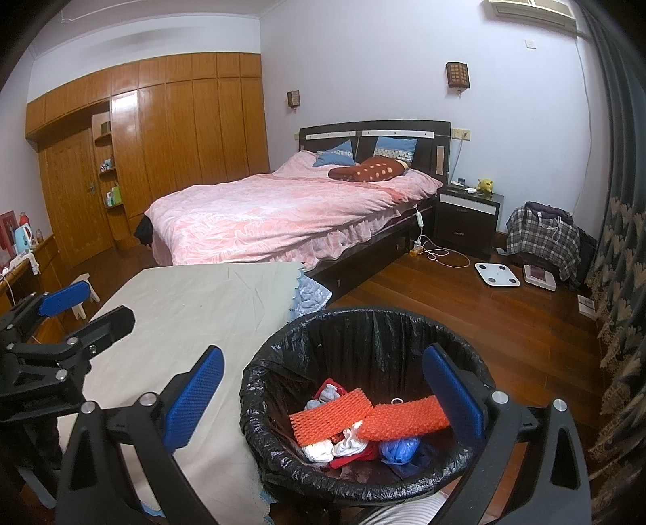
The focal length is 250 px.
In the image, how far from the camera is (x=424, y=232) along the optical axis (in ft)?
5.841

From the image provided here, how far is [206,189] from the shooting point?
5.870 feet

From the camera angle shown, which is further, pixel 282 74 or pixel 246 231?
pixel 282 74

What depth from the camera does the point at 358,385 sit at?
0.423 meters

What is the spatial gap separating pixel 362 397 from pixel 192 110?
11.969 ft

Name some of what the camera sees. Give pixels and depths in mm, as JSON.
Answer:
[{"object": "blue wad", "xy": [399, 446], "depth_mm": 264}, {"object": "pink cover", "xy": [290, 213], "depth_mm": 1045}, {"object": "white scale", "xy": [497, 274], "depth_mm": 1383}, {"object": "cloth-covered table", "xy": [194, 306], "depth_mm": 502}, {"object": "dark nightstand", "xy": [468, 218], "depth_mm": 1554}, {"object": "black liner", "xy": [363, 326], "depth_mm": 426}]

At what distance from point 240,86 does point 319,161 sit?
6.714 ft

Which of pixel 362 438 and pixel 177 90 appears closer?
pixel 362 438

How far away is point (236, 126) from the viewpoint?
9.831ft

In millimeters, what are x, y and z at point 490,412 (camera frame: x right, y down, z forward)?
(57, 47, 60)

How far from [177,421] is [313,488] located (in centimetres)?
17.9

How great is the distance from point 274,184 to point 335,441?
1.757 meters

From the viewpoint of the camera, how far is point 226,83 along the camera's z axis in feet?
8.385

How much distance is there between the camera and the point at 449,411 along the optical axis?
80 millimetres

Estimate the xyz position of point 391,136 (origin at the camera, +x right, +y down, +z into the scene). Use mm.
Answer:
(644, -1303, 2006)

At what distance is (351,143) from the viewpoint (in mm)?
2344

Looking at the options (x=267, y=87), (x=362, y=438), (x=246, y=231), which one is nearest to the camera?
(x=362, y=438)

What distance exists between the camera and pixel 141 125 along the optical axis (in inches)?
79.31
